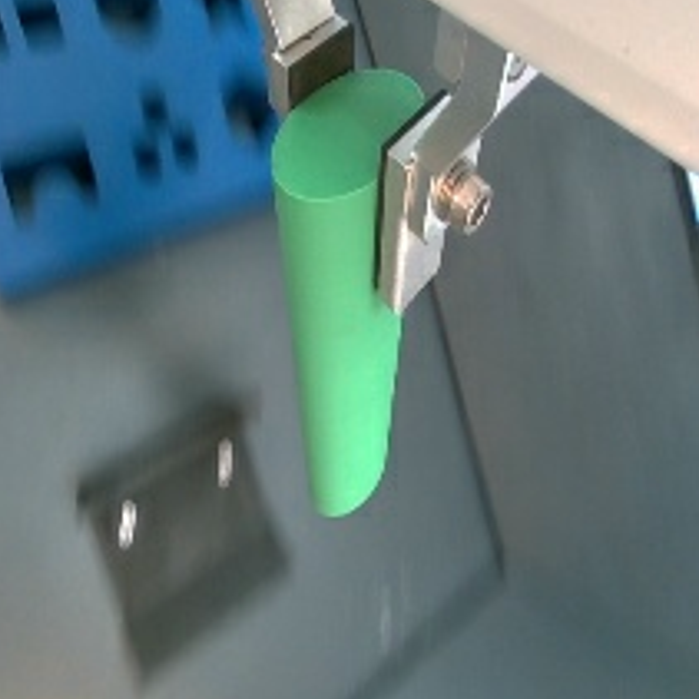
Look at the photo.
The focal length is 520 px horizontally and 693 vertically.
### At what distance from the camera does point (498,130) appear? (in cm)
45.6 centimeters

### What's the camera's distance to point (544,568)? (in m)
0.510 meters

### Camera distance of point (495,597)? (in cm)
50.7 centimeters

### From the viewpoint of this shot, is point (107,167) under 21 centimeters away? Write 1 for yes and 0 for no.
0

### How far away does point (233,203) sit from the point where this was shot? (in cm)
37.2 centimeters

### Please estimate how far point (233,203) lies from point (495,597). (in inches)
14.5 inches

